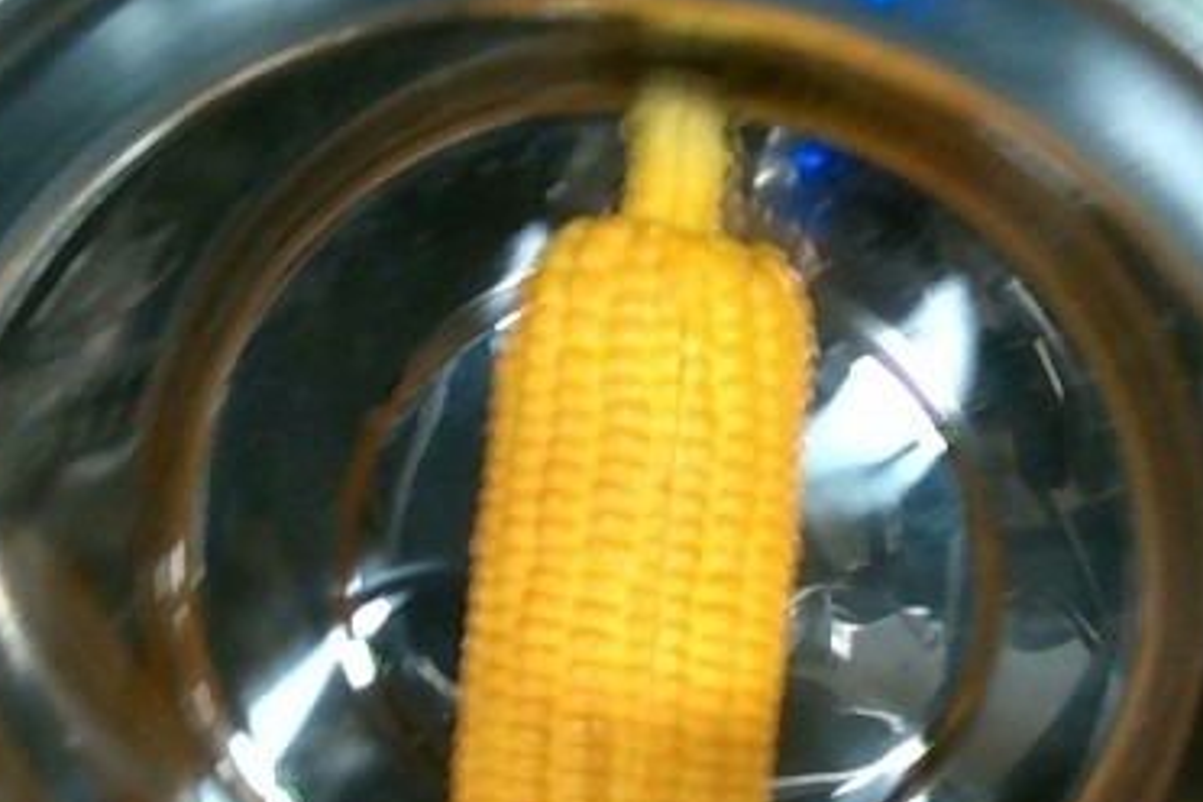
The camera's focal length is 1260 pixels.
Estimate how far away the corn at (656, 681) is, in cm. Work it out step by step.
Real size: about 5.0 cm
Edge pixels: (463, 660), (784, 695)
Size in pixels = sqrt((784 - 463)^2 + (695 - 660)^2) = 323 px
Distance = focal length * real size / size in pixels = 1260 * 5.0 / 323 = 19.5 cm
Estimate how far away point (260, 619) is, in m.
0.261
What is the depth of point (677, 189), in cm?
19.0
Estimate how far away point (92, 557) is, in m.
0.234
